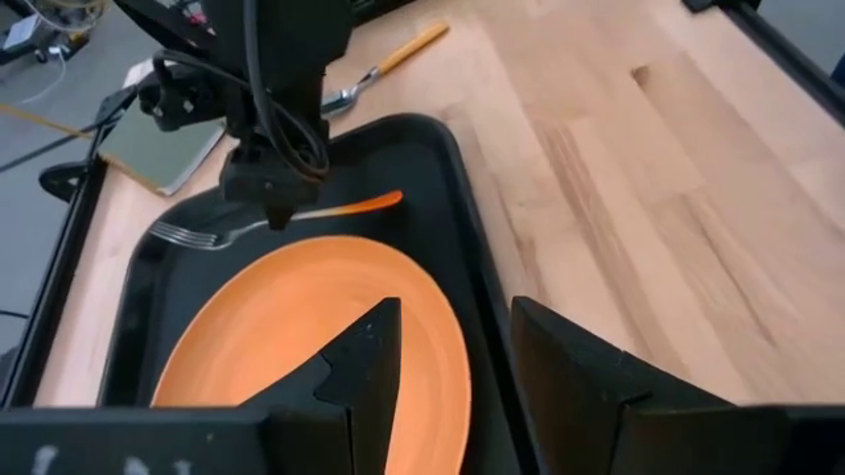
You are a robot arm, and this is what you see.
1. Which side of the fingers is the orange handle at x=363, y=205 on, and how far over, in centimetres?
left 6.7 centimetres
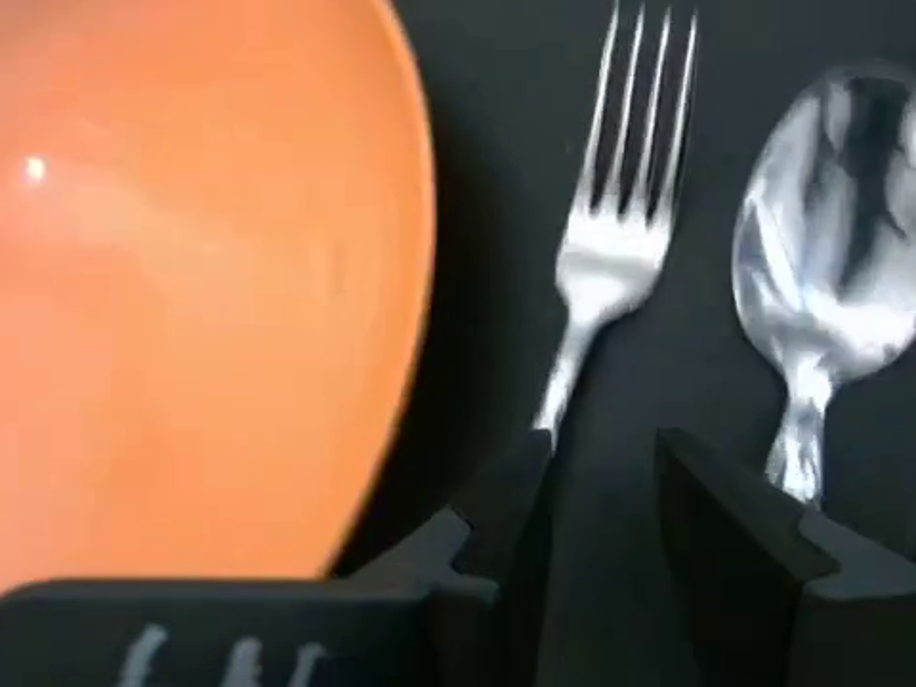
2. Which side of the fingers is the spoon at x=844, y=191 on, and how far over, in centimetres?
right 5.7 centimetres
